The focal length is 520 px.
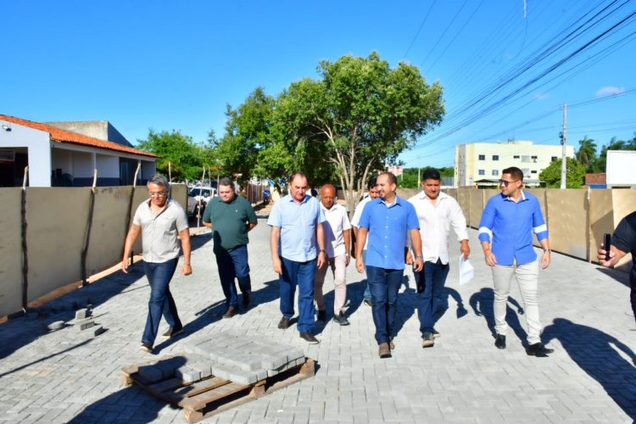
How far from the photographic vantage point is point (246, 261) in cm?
713

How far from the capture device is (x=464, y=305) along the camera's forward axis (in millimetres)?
7785

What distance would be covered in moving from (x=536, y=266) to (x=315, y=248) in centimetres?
238

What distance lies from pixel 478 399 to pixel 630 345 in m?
2.58

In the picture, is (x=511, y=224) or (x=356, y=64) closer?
(x=511, y=224)

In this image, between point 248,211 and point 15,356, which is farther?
point 248,211

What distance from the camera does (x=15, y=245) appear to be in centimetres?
708

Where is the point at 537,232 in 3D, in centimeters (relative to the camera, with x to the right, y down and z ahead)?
(230, 22, 543)

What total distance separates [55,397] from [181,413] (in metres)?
1.14

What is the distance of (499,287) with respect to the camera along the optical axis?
17.9ft

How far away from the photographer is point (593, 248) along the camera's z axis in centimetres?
1198

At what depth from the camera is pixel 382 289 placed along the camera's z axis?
5375 mm

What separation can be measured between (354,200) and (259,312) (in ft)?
84.3

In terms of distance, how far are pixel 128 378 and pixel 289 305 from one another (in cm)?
223

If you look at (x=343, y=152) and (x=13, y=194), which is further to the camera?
(x=343, y=152)

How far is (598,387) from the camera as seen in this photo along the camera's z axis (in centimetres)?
448

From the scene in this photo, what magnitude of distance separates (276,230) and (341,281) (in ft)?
4.06

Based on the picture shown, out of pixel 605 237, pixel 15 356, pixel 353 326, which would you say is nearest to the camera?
pixel 605 237

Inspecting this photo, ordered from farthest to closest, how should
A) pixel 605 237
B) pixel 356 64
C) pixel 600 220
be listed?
1. pixel 356 64
2. pixel 600 220
3. pixel 605 237

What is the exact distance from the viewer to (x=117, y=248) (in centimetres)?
1141

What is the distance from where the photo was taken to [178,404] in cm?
391

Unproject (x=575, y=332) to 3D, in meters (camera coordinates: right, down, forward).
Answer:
(3.09, 1.45, 6.21)

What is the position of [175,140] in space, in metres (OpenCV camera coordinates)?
(-13.05, -6.54, 47.22)
